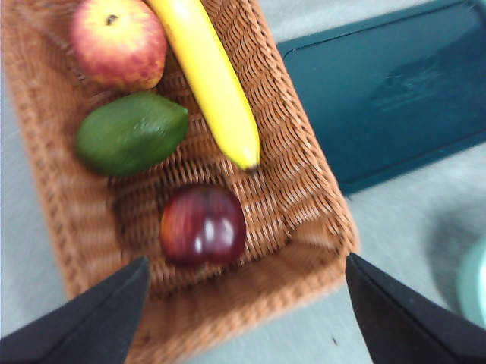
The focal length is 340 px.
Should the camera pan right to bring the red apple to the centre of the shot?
no
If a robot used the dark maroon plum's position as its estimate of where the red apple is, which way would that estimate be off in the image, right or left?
right
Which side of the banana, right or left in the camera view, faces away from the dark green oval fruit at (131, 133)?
right
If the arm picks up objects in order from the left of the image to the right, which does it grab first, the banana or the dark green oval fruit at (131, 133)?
the dark green oval fruit
